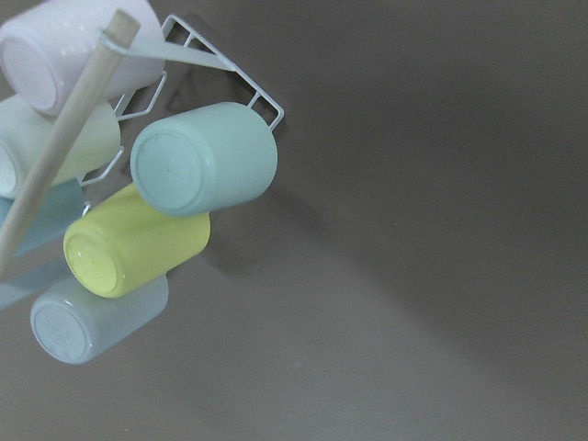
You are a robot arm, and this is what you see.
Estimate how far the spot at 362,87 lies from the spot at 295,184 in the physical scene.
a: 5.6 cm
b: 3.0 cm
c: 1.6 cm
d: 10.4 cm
d: 10.4 cm
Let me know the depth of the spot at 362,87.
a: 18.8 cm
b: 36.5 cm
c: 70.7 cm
b: 36.5 cm
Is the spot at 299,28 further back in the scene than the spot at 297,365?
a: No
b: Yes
a: No
